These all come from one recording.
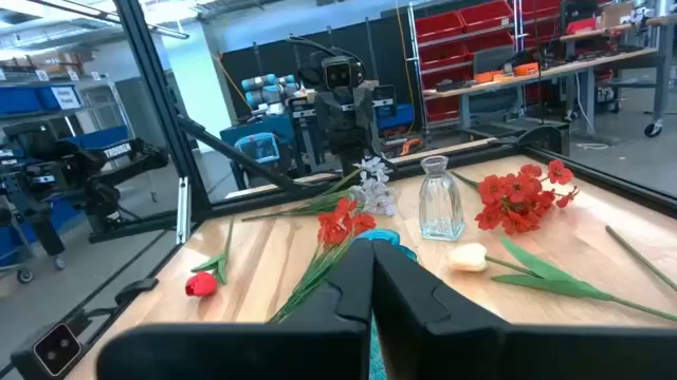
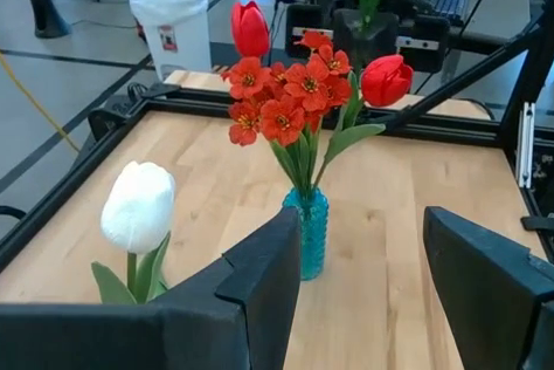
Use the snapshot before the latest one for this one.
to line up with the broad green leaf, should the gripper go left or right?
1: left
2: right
2

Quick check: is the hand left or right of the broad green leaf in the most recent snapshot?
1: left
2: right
2

